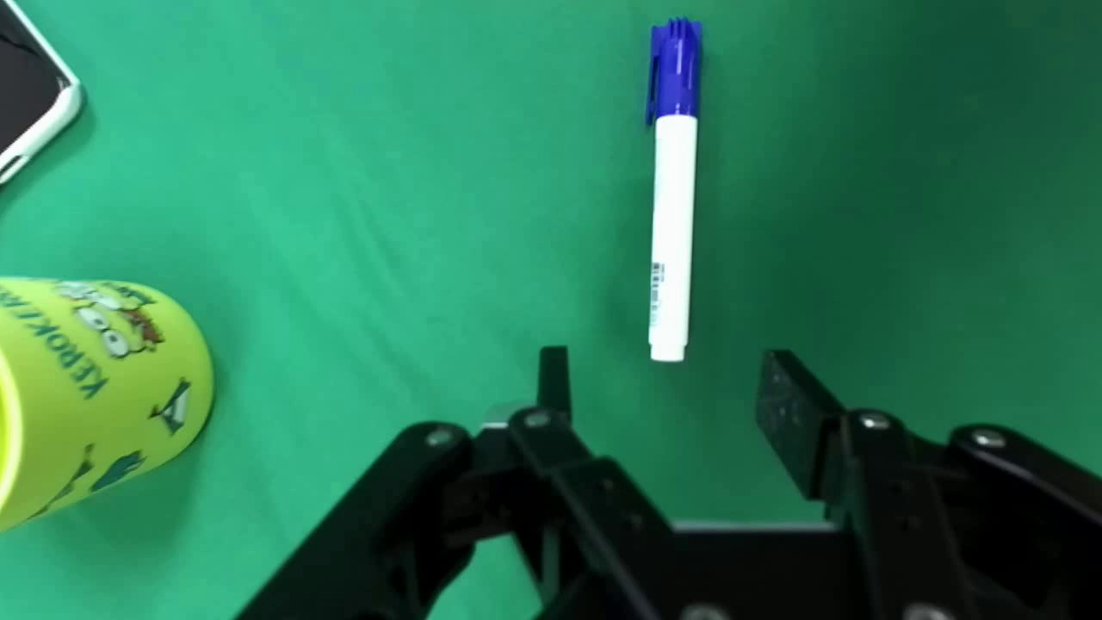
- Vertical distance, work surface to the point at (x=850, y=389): 0 centimeters.
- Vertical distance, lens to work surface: 26 centimeters.
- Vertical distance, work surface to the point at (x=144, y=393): 5 centimeters.
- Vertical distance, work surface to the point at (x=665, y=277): 2 centimeters.
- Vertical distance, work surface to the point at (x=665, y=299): 2 centimeters.
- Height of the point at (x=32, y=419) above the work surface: 10 centimeters.
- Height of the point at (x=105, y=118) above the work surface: 0 centimeters.
